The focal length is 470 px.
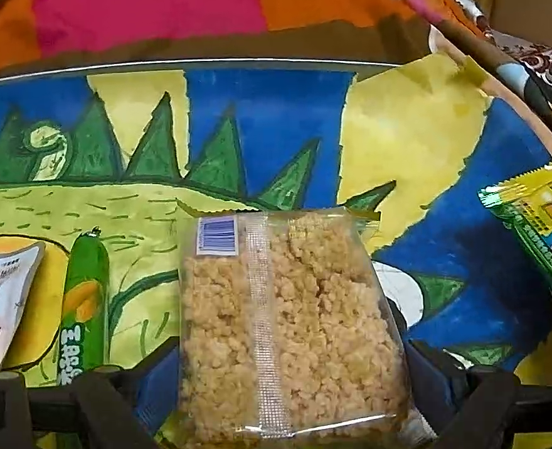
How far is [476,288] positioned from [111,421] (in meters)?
0.17

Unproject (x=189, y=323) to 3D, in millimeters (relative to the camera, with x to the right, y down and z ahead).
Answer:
(-27, 31, 142)

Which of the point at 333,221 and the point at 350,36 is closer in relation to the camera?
the point at 333,221

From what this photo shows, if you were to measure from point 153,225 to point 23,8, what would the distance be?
16.4cm

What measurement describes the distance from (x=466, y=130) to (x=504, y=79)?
7.0cm

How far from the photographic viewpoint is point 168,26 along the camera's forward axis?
0.26 m

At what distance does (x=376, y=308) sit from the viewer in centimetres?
14.8

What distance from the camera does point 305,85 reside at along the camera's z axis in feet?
0.84

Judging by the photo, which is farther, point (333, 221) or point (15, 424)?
point (333, 221)

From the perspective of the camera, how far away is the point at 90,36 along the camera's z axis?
0.788ft

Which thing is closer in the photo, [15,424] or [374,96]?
[15,424]

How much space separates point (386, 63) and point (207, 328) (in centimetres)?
20.0

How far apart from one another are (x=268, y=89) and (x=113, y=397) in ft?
0.66

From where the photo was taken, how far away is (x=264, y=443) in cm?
11.7

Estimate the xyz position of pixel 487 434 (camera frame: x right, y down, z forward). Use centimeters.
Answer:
(3.6, 3.6, 6.7)

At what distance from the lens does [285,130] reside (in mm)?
249

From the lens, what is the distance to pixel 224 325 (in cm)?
14.2

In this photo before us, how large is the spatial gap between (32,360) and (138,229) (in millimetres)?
74

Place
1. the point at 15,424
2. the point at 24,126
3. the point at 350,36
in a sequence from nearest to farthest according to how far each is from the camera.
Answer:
the point at 15,424 < the point at 24,126 < the point at 350,36

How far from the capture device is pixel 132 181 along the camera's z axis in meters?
0.22

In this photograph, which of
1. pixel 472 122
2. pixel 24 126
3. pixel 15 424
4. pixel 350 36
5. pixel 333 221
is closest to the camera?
pixel 15 424

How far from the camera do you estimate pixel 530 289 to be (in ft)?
0.61

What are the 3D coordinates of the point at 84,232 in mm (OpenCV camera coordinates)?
(-84, 3, 192)
